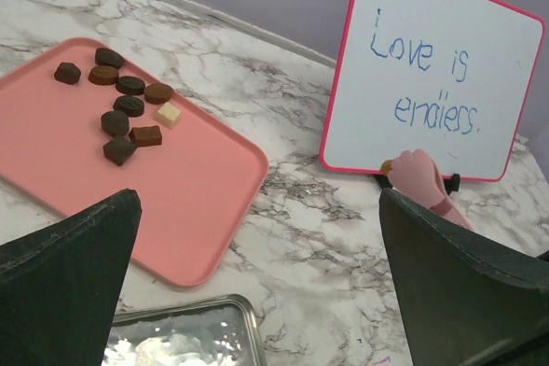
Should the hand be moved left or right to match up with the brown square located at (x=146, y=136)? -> left
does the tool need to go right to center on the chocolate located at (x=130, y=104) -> no
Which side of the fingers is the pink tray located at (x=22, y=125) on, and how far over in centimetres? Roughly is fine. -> left 26cm
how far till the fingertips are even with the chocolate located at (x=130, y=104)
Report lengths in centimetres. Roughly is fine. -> about 27cm
